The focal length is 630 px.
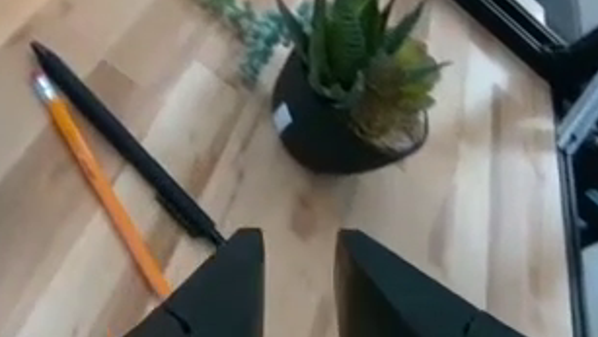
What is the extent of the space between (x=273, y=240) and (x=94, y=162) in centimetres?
11.5

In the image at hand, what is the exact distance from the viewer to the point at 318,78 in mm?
359

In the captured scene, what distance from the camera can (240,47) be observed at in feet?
1.458

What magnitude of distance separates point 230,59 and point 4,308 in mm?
232

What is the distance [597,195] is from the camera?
33.42 inches

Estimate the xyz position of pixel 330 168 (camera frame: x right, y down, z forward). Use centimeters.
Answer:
(1.9, 0.0, 40.8)

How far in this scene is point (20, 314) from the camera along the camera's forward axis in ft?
0.856

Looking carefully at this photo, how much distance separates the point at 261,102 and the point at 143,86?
9.0 cm

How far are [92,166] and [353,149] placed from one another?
154 millimetres

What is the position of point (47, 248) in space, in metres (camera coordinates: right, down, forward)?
(-0.116, 0.037, 0.283)

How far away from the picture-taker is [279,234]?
378mm

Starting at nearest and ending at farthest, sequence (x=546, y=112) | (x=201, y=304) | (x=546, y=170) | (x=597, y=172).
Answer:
(x=201, y=304) → (x=546, y=170) → (x=546, y=112) → (x=597, y=172)

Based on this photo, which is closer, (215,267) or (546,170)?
(215,267)

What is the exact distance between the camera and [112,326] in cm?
28.4

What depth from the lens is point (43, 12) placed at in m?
0.352

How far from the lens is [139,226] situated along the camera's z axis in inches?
12.55

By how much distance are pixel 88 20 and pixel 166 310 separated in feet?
1.091

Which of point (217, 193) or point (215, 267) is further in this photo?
point (217, 193)

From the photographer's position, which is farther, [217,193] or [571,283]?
[571,283]

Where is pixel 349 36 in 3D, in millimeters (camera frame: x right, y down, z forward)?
(27, -73, 350)

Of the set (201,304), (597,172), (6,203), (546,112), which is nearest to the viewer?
(201,304)

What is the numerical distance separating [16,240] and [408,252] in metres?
0.265

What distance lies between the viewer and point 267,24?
41.3cm
